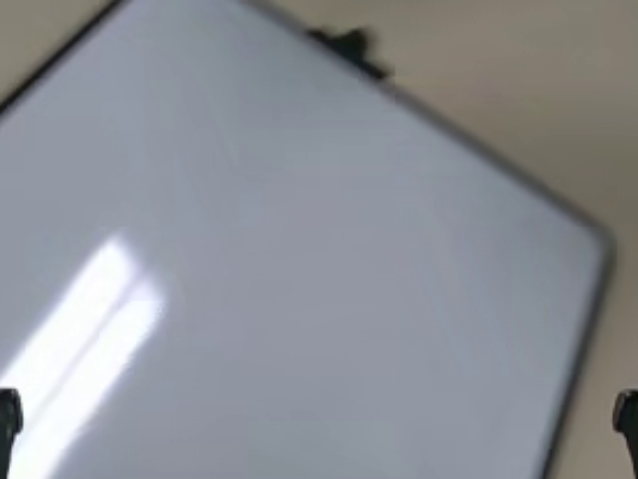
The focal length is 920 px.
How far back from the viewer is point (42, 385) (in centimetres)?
20.6

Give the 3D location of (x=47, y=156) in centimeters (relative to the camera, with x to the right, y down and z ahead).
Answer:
(-7.4, -2.3, 24.7)

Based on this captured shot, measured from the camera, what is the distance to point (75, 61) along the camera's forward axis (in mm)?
274

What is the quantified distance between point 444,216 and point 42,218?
0.13 meters

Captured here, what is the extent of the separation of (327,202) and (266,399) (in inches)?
3.05

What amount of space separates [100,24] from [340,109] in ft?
0.28

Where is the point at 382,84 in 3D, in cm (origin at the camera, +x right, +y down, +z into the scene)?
(2.2, -5.5, 33.8)

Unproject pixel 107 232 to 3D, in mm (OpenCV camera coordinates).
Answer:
(-56, -2, 241)

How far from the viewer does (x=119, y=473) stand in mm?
202

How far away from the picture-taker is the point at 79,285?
0.746ft

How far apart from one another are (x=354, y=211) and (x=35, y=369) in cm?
11.9

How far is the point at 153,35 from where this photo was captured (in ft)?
0.97

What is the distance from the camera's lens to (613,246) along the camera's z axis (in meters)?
0.34

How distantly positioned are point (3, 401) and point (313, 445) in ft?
0.47

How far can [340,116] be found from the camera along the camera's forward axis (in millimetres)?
317

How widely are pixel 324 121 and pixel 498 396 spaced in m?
0.11

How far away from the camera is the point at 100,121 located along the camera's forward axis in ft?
0.87

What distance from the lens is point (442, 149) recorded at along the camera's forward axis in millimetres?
329
